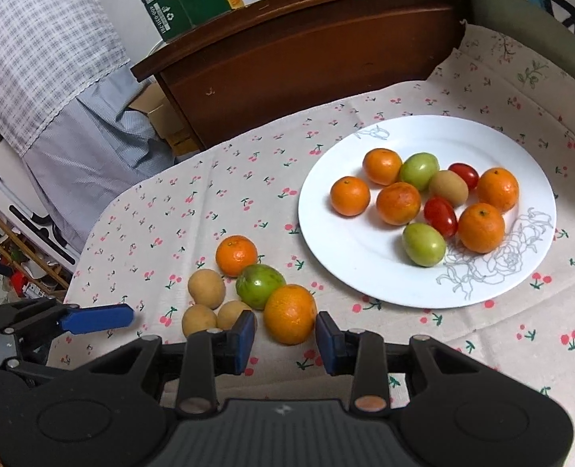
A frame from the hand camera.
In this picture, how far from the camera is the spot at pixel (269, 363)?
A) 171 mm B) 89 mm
A
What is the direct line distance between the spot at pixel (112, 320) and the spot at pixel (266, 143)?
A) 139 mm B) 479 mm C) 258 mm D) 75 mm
C
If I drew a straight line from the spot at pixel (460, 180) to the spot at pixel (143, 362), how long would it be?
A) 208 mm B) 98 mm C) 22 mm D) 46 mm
A
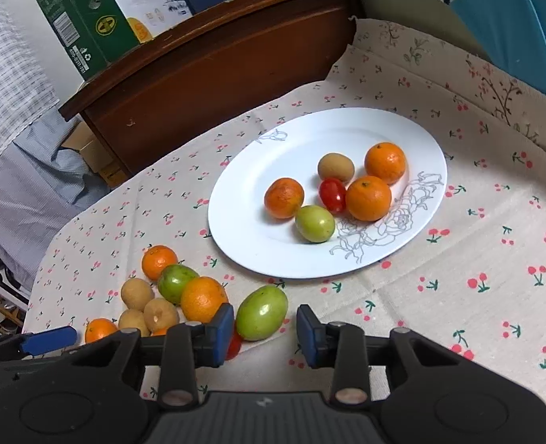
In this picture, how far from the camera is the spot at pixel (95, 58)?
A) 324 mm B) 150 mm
A
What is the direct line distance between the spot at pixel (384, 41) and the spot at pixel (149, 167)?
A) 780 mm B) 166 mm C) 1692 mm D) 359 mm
D
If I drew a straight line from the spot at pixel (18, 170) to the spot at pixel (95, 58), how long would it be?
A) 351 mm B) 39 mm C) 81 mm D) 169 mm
A
